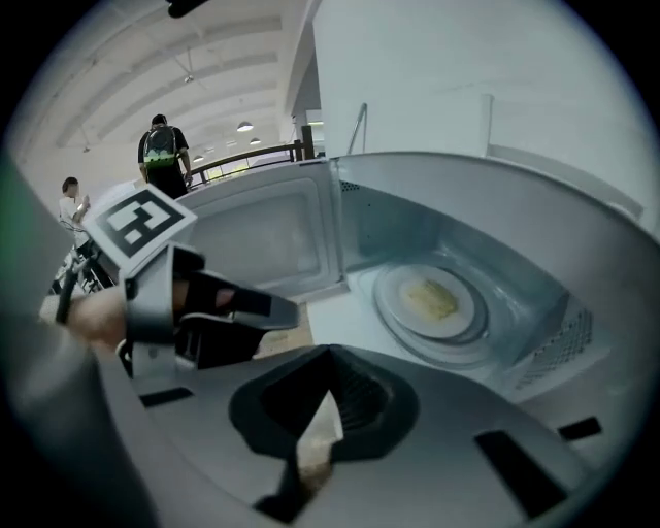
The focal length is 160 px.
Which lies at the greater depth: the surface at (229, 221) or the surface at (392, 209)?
The surface at (392, 209) sits farther back.
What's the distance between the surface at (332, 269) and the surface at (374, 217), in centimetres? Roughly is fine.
~13 cm
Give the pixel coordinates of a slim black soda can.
I can't tell, because I don't see any slim black soda can.
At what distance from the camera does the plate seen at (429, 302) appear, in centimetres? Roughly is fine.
The camera is 24 cm from the plate seen at (429, 302).
